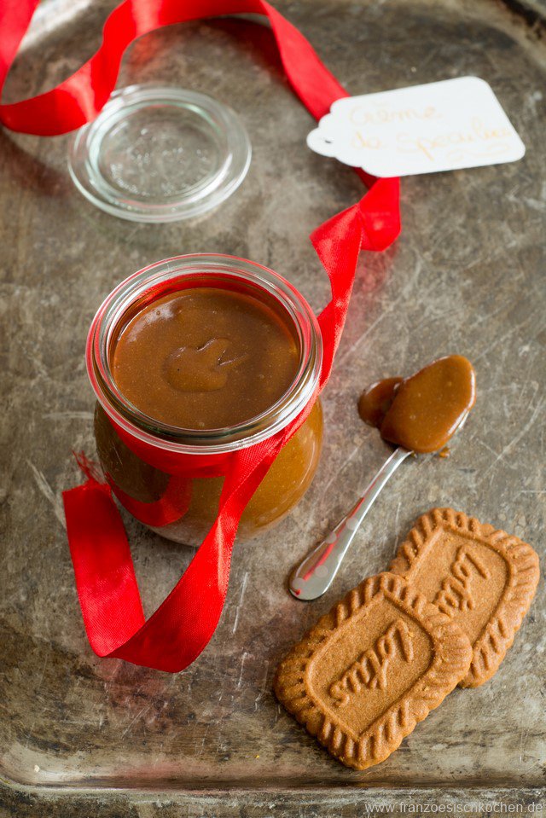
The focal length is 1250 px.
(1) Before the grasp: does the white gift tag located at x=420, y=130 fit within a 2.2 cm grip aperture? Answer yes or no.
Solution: no
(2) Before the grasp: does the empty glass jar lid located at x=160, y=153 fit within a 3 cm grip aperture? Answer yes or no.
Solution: no
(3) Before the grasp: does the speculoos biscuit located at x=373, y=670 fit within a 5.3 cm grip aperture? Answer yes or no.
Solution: yes
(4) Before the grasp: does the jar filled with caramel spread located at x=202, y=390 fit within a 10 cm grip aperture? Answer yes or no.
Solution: yes
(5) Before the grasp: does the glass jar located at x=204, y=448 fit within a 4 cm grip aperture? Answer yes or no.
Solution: no
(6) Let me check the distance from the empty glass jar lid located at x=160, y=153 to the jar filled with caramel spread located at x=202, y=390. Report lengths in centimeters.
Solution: 17.0 cm
